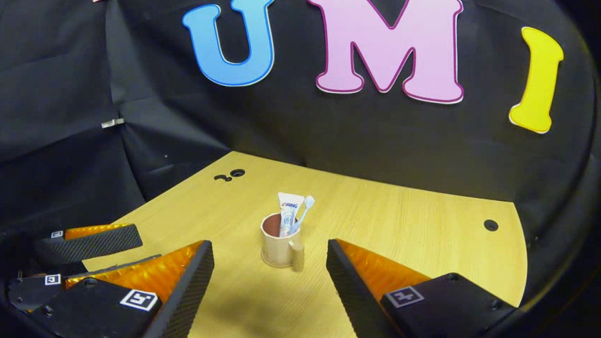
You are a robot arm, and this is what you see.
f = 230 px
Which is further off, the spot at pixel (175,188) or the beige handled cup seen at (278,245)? The spot at pixel (175,188) is the more distant one.
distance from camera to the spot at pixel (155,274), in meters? Looks like 0.089 m.
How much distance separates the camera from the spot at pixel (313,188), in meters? I'd say 0.703 m.
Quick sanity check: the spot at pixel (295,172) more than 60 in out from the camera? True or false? false
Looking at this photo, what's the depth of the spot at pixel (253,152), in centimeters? I'd estimate 86.2 cm.
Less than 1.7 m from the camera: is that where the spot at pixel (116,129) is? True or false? true
